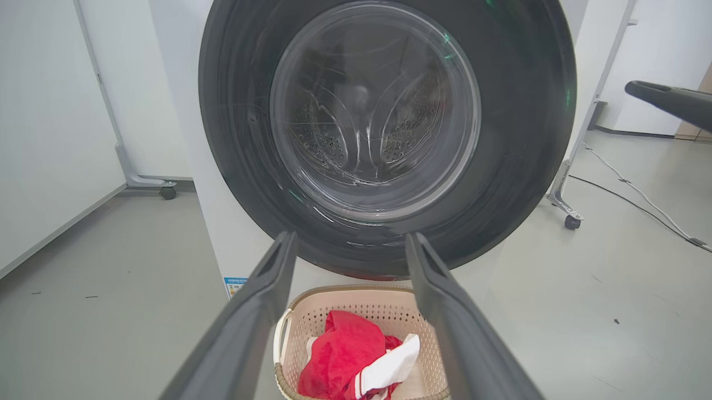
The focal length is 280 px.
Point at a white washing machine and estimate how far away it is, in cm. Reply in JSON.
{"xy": [376, 111], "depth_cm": 43.0}
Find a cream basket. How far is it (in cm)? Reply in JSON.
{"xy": [384, 303], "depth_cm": 53.2}
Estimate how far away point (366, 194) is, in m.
0.48
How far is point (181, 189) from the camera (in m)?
1.16
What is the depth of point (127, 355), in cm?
51.3
